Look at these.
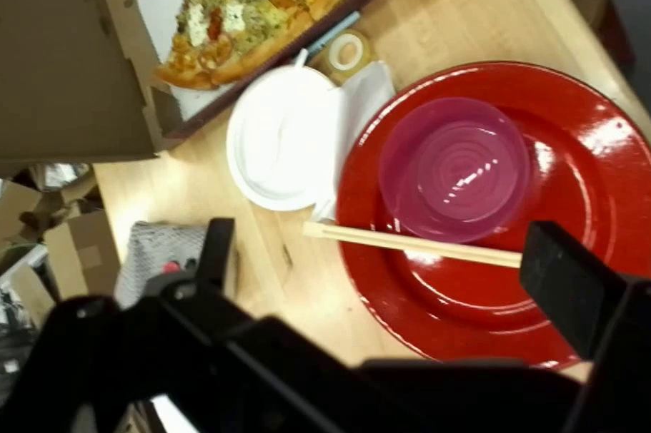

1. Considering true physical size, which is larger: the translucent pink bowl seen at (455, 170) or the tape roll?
translucent pink bowl
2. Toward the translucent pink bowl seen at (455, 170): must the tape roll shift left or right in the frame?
right
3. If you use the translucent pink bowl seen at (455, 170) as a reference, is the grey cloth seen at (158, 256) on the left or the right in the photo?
left
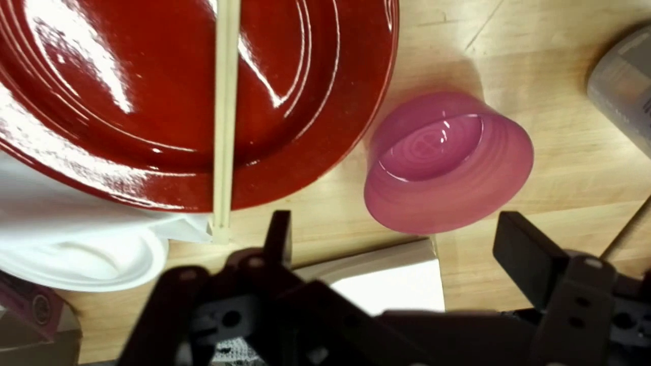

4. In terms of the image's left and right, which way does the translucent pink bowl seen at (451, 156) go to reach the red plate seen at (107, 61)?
left
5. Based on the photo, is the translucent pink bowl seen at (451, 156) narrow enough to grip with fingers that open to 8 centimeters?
no
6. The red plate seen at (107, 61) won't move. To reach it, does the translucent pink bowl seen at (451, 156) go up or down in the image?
up
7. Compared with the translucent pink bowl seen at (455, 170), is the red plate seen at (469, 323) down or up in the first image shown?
down
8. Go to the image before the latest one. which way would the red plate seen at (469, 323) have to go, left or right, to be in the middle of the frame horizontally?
left
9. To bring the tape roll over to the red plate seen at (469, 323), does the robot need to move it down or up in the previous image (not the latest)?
down
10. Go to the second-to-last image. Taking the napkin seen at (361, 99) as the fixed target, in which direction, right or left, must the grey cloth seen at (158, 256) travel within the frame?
right
